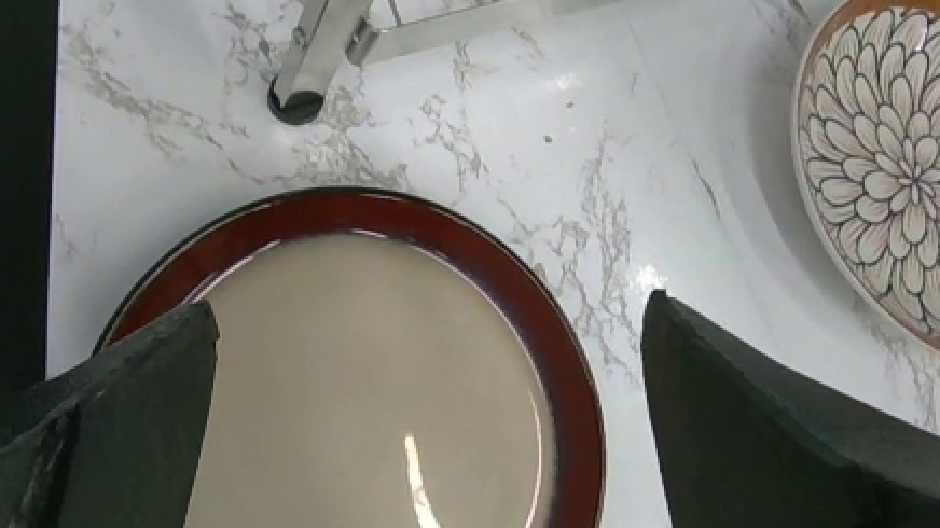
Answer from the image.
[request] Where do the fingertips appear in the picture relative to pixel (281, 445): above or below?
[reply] above
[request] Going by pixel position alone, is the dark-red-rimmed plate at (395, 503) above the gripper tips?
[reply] no
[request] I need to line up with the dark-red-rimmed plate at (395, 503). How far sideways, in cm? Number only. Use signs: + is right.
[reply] -1.4
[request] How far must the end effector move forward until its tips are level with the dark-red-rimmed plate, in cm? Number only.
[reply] 4.4
